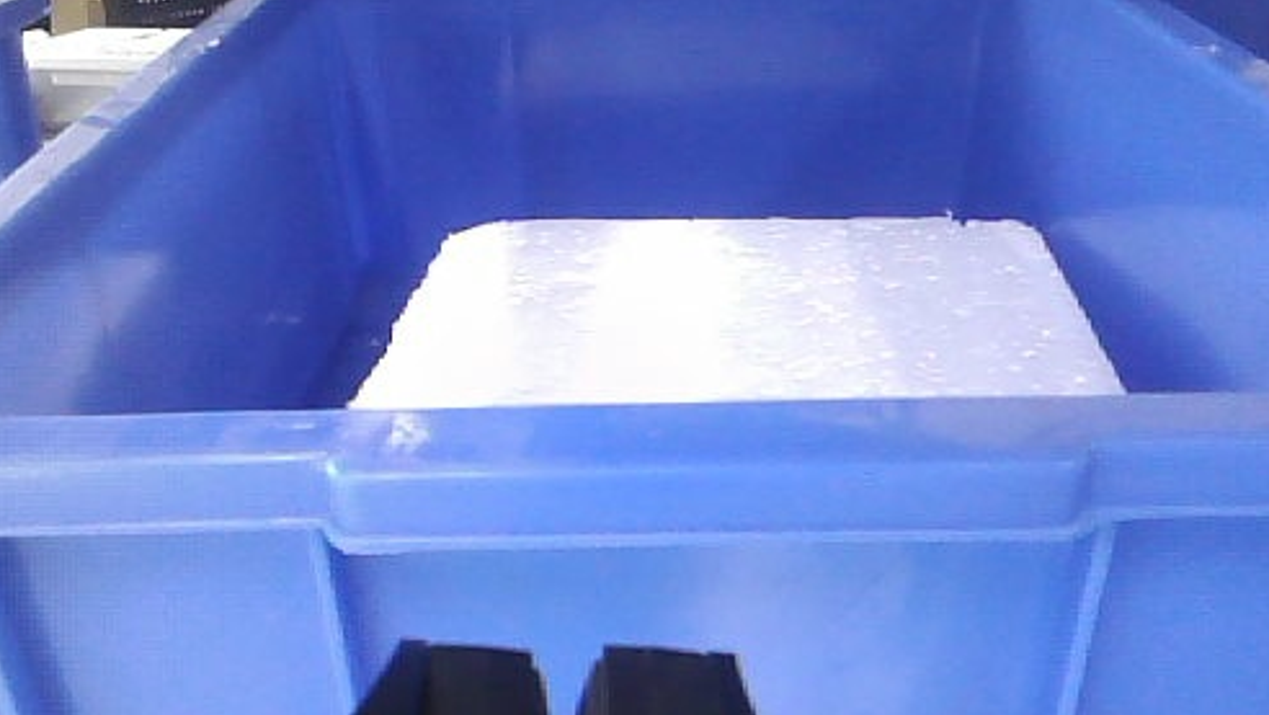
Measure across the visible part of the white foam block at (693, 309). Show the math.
Physical size ≈ 23.8 cm
Edges: (402, 315), (1077, 303)
Apparent size = √((1077 − 402)² + (315 − 303)²) = 675 px
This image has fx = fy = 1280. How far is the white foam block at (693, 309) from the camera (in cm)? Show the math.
Depth = focal length × physical size ÷ apparent size = 1280 × 23.8 ÷ 675 = 45.1 cm
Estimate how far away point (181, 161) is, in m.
0.424
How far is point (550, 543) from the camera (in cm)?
20.9
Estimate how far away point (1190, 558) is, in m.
0.231
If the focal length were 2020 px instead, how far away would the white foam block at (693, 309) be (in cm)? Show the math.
Depth = focal length × physical size ÷ apparent size = 2020 × 23.8 ÷ 675 = 71.2 cm
